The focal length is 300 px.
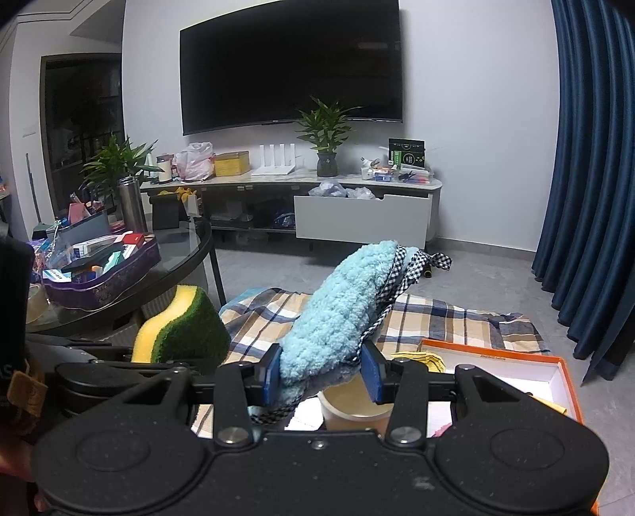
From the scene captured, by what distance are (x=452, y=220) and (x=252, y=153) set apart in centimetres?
127.6

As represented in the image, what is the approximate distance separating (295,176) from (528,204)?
4.450 ft

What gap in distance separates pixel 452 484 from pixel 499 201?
1796mm

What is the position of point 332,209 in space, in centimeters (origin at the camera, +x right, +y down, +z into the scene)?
(5.9, -30.1, 128.1)

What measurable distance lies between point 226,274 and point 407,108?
1.33 meters

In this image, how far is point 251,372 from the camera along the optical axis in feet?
0.34

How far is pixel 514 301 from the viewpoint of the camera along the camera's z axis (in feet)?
3.95

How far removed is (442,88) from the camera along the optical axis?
1241 millimetres

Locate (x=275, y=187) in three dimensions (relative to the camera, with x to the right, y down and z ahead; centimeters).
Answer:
(-22.5, -46.1, 144.9)

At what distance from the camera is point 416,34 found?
44.25 inches

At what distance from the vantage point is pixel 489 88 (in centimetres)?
114.4

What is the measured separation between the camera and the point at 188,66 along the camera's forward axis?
56.34 inches

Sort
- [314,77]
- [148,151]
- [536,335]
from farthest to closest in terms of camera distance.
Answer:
[314,77], [148,151], [536,335]

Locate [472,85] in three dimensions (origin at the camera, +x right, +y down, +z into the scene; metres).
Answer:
(0.814, -1.026, 1.176)

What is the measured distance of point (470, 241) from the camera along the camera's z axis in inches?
63.93

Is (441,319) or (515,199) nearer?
(441,319)

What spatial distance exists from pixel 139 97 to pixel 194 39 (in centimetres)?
72.6

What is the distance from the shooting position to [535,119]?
1121 millimetres

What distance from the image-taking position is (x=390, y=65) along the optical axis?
1217 millimetres

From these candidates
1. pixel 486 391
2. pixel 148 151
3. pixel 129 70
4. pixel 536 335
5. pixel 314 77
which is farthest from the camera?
pixel 129 70

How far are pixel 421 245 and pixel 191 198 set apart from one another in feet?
4.04

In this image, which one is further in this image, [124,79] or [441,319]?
[124,79]

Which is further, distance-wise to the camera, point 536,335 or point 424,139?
point 424,139
